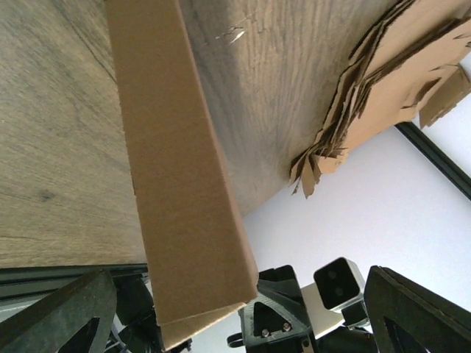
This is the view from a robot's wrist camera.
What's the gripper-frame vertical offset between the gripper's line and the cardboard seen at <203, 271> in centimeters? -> Up: 0.7 cm
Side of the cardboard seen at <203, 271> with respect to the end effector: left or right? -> Left
